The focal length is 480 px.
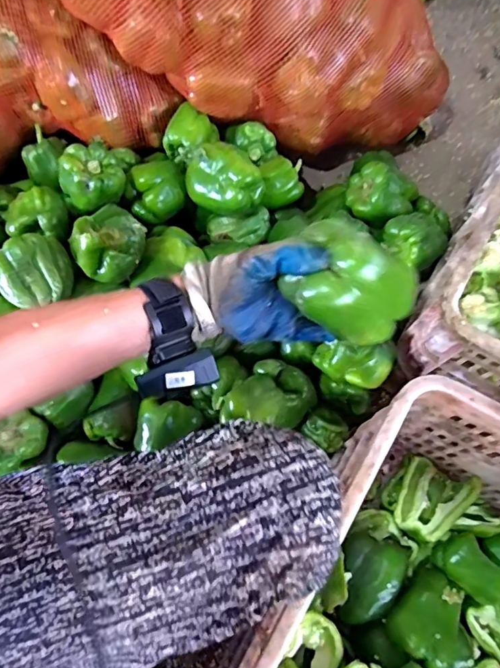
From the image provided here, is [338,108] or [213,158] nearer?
[213,158]

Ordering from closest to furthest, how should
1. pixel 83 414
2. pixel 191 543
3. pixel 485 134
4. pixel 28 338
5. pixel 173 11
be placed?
pixel 191 543
pixel 28 338
pixel 173 11
pixel 83 414
pixel 485 134

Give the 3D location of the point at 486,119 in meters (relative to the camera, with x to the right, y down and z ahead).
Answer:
(0.451, -0.410, 0.932)

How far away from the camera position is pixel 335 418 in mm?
691

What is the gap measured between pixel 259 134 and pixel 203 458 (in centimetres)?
59.0

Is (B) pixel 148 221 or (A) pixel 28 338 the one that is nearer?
(A) pixel 28 338

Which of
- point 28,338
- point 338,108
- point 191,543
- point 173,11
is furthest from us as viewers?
point 338,108

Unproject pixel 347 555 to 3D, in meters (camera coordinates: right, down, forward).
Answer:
(0.125, 0.283, 0.602)

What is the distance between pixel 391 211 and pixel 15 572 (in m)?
0.638

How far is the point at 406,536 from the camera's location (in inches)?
24.38

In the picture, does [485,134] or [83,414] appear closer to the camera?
[83,414]

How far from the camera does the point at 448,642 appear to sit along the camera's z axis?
1.789 feet

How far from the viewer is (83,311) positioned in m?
0.364

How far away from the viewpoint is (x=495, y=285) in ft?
1.961

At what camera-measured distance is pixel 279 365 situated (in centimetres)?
67.0

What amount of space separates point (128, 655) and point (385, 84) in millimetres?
793

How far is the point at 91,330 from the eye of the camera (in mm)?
363

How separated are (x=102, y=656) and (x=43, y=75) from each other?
69.9 cm

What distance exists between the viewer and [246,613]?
264mm

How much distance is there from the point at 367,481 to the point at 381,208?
0.426m

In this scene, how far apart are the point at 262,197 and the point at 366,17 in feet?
0.906

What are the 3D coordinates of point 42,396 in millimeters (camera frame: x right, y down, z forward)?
(-157, 47, 359)

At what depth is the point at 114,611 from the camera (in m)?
0.259
